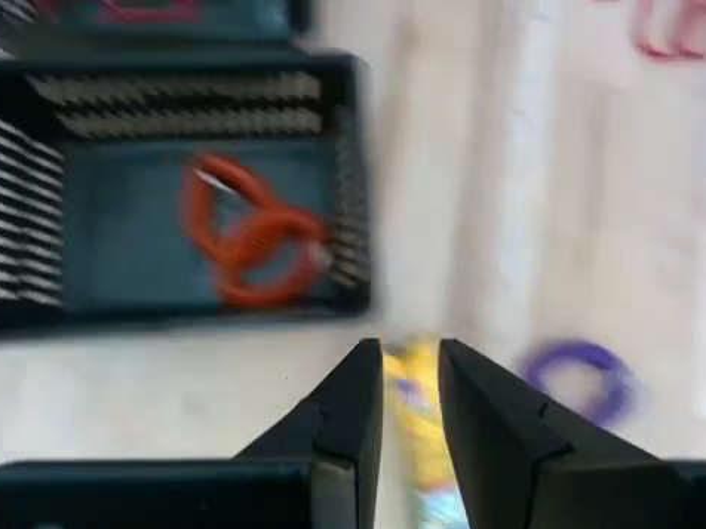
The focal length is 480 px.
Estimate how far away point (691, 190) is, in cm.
26.7
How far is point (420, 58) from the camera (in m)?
0.263
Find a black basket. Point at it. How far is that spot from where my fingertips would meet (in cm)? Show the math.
Where the fingertips would meet: pixel (407, 355), depth ≈ 11.0 cm
Black basket: pixel (83, 260), depth ≈ 22.7 cm
Ahead = object depth − fingertip depth = 22.7 − 11.0 = 11.7 cm
Right of the fingertips ≈ -14.3 cm
Down from the fingertips ≈ -2.5 cm
Distance = √(ahead² + right² + down²) = √(11.7² + (-14.3)² + (-2.5)²) = 18.6 cm
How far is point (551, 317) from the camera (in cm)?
24.7
